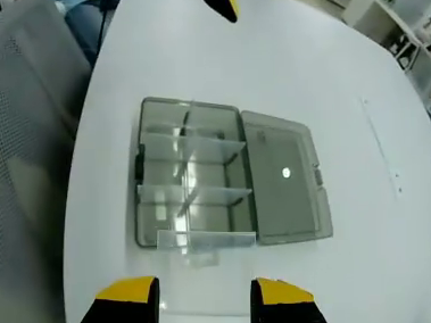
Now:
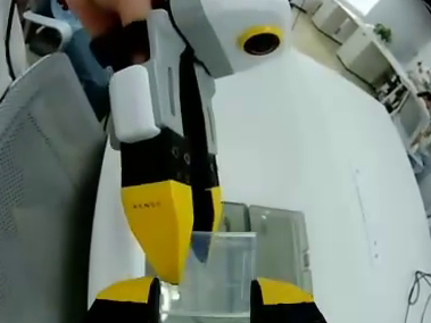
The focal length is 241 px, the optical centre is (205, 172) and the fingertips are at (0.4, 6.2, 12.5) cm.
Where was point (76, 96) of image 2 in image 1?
[60, 26]
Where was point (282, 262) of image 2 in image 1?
[289, 176]
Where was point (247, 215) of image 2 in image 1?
[240, 122]
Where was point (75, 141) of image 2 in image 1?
[58, 72]
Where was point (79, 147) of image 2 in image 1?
[62, 77]
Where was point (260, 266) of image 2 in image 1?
[263, 179]
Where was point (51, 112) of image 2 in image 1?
[34, 43]
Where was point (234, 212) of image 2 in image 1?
[224, 117]
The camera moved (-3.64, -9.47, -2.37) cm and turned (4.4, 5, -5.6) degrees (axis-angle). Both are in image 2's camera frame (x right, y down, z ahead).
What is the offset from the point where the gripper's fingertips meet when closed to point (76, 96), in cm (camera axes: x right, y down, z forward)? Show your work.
Match in image 1: (60, 26)
Lens distortion: too large to triangulate
Depth by eye ≈ 24.9 cm
Right of the camera ≈ -15.4 cm
Down from the camera ≈ -9.1 cm
Offset = (right, down, depth) - fingertips = (-15.4, -9.1, 24.9) - (0.4, 6.2, 12.5) = (-15.8, -15.3, 12.4) cm
Between the fingers? no
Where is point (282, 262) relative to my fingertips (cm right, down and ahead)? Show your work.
Match in image 1: (289, 176)
Lens distortion: too large to triangulate
Depth by eye ≈ 32.6 cm
Right of the camera ≈ 11.4 cm
Down from the camera ≈ 13.3 cm
Offset = (right, down, depth) - fingertips = (11.4, 13.3, 32.6) - (0.4, 6.2, 12.5) = (11.0, 7.1, 20.1) cm
Between the fingers? no
